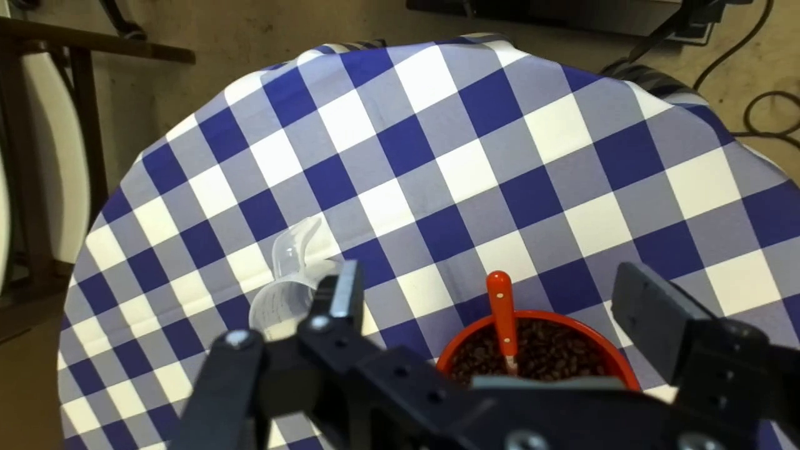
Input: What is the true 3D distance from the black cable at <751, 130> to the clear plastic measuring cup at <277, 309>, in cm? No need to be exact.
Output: 106 centimetres
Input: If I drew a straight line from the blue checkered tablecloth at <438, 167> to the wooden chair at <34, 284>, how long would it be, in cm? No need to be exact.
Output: 92 centimetres
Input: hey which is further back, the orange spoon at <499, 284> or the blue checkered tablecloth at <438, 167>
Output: the blue checkered tablecloth
